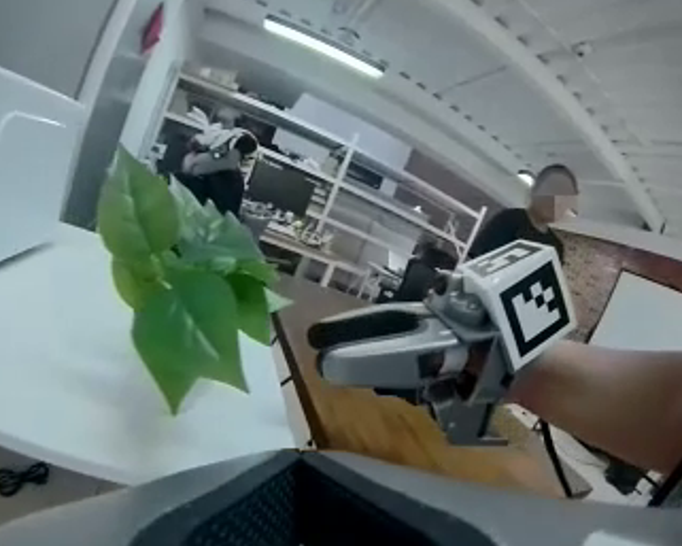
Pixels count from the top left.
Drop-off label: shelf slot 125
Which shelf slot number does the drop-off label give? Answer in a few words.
Shelf slot 125
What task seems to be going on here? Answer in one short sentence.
Someone seems to be using a hand-worn gripper near a leafy green plant.
Camera-wise, point column 347, row 100 or point column 164, row 317, which is closer?
point column 164, row 317
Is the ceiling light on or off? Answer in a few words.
It is on.
What's farther from the viewpoint: the leaves near column 179, row 283 or point column 160, row 9?
point column 160, row 9
Let me know the depth of point column 90, row 98.
approximately 62 cm
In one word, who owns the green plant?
Unknown
